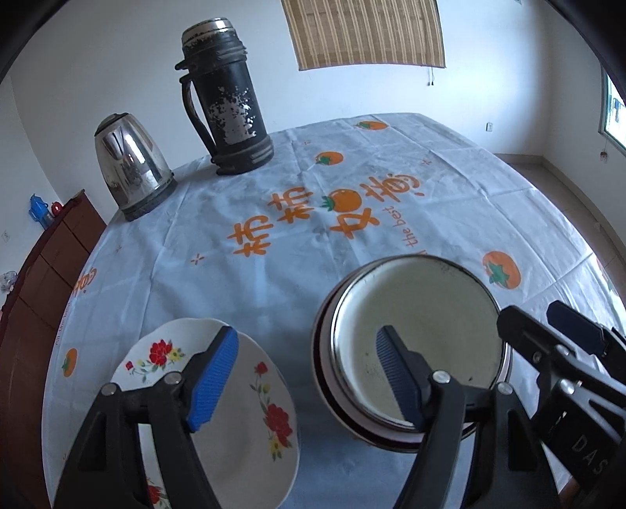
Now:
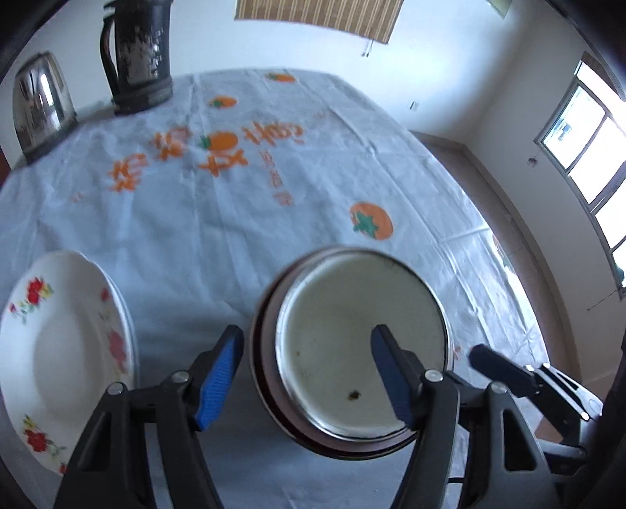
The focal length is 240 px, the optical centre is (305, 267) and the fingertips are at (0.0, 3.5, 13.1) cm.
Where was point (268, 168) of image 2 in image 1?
[400, 226]
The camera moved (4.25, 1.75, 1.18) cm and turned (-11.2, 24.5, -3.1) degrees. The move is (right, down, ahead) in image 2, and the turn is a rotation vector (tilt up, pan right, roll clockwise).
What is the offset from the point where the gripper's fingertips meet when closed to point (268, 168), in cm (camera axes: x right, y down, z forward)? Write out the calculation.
Match in image 1: (400, 226)
Lens distortion: too large to triangulate
Depth by eye: about 26.4 cm
Right of the camera: about -4.5 cm
Down from the camera: about -11.8 cm
From the fingertips = (right, down, depth) - fingertips = (-4.5, -11.8, 26.4) - (0.0, 3.5, 13.1) = (-4.5, -15.3, 13.3) cm
Is that point where the fingertips would close? no
